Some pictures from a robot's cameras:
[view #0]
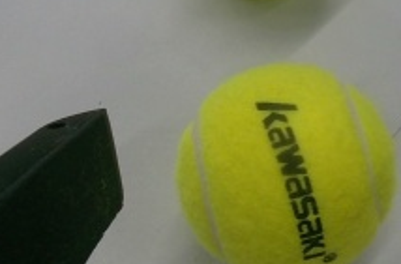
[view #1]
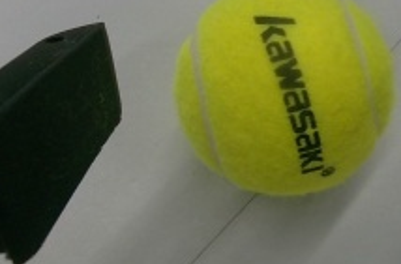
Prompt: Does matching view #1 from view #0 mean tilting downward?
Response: Yes.

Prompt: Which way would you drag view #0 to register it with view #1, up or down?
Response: Up.

